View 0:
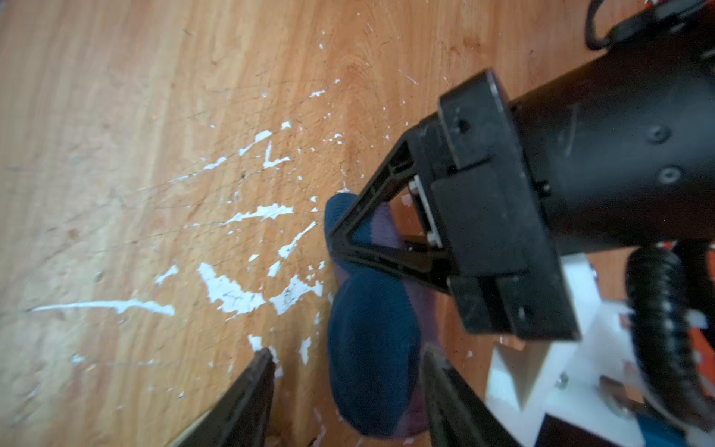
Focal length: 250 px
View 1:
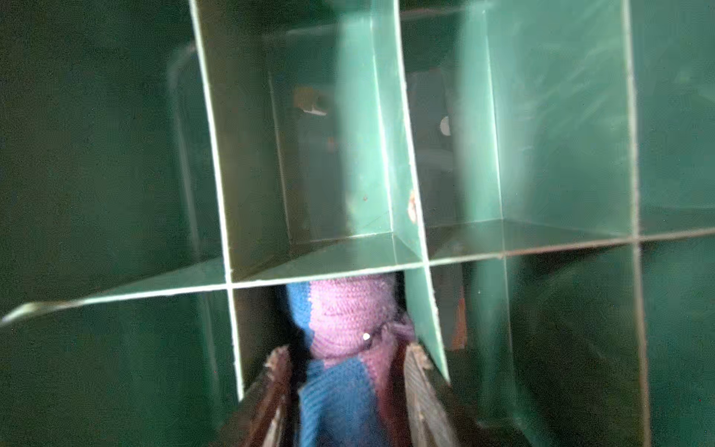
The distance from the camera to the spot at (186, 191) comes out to 14.1 cm.
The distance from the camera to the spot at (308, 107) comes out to 13.9 cm.
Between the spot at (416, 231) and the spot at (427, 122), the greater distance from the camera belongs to the spot at (427, 122).
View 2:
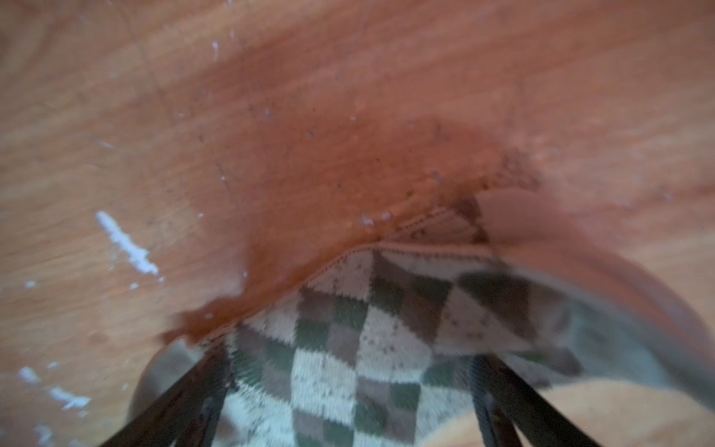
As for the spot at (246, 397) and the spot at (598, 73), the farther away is the spot at (246, 397).
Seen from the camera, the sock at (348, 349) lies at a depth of 9.4 cm.
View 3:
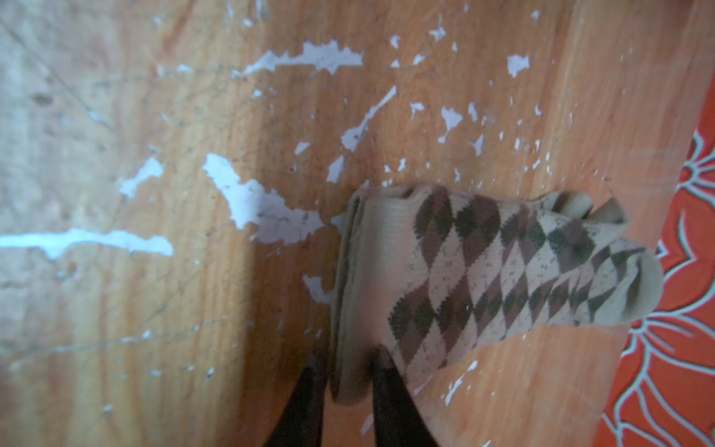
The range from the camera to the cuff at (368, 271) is 8.9 cm.
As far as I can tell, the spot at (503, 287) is 14.4 cm from the camera.
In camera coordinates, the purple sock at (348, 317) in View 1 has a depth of 9.7 cm.
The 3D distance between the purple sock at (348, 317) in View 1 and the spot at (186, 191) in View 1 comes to 11.6 cm.
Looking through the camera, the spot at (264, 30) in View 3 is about 6.5 cm away.
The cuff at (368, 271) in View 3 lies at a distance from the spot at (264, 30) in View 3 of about 7.4 cm.
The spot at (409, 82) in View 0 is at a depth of 20.3 cm.
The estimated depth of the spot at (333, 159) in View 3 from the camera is 8.4 cm.
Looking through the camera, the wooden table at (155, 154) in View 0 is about 12.3 cm away.
